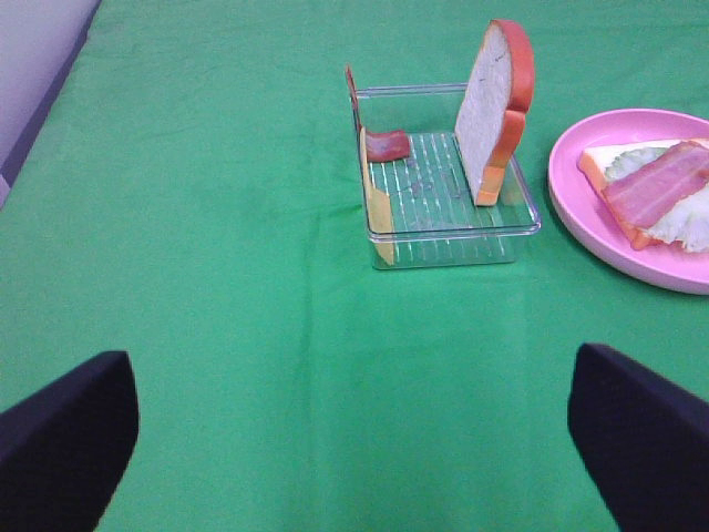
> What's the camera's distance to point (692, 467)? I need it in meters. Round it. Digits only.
0.08
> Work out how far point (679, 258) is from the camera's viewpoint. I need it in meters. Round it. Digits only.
0.44
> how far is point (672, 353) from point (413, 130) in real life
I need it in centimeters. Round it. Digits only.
30
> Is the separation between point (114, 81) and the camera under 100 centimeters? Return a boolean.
True
